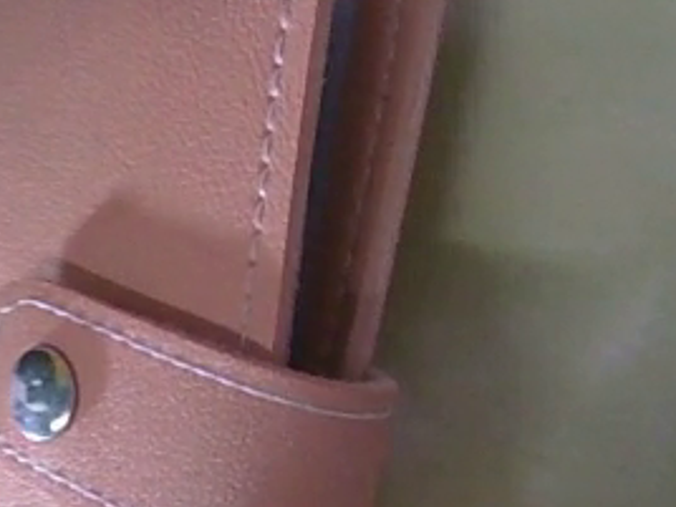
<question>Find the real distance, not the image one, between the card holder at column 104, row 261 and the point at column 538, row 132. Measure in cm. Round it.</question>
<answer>About 5 cm, straight-line.</answer>
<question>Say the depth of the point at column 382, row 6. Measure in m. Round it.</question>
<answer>The camera is 0.10 m from the point at column 382, row 6.</answer>
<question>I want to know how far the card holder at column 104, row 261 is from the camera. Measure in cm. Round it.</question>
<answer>Approximately 10 cm.</answer>
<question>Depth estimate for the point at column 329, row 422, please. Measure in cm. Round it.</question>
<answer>It's roughly 9 cm from the lens.</answer>
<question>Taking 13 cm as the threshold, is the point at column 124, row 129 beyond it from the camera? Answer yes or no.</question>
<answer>no</answer>
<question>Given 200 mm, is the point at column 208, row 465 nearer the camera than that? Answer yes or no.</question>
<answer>yes</answer>
